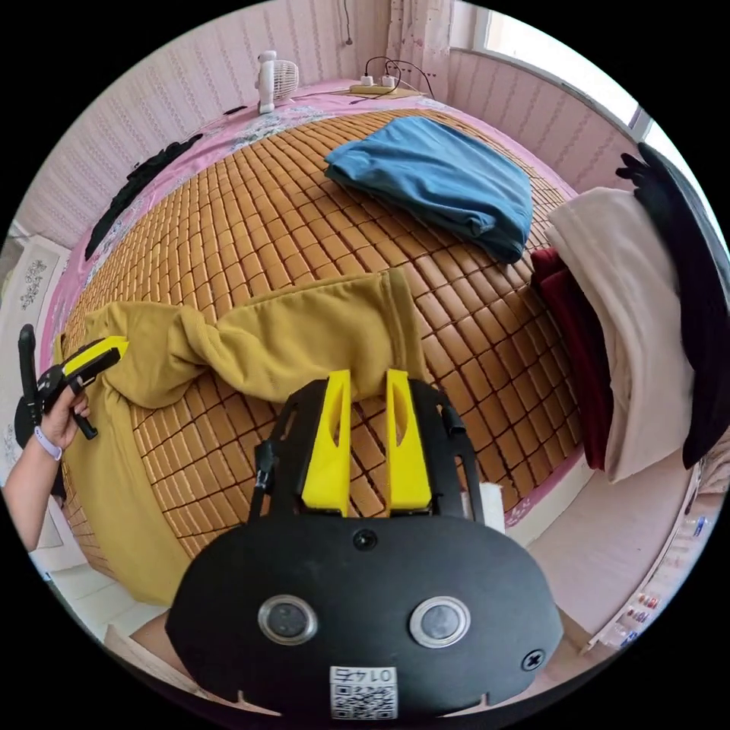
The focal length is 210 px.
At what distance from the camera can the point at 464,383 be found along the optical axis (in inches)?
7.50

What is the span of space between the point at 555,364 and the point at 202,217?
569mm

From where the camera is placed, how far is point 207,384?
0.639 ft

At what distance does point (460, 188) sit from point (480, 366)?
215 millimetres

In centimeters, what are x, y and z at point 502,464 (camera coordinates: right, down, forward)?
(13.9, 9.3, 17.7)

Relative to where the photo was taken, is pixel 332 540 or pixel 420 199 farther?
pixel 420 199

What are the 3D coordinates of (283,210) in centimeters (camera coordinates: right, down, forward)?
(-11.4, -22.5, 23.7)

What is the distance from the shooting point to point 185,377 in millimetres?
176

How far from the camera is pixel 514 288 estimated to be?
20.7 centimetres

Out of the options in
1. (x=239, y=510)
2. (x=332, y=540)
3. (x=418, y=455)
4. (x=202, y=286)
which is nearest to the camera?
(x=332, y=540)

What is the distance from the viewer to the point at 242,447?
0.603 ft

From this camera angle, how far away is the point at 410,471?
0.07 meters

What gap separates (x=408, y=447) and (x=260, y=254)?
27.0 cm

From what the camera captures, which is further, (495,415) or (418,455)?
(495,415)

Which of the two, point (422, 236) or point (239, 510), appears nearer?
point (239, 510)

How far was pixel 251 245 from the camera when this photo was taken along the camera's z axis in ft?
0.75

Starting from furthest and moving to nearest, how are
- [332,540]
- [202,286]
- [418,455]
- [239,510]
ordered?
[202,286] > [239,510] > [418,455] > [332,540]

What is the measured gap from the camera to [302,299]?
17.3 cm

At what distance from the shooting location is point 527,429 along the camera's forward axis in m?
0.18

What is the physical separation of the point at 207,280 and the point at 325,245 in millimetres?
162

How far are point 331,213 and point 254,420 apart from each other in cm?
26.4

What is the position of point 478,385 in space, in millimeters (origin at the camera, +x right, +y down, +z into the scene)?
(111, 14, 190)

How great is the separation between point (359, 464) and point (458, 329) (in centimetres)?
16.0
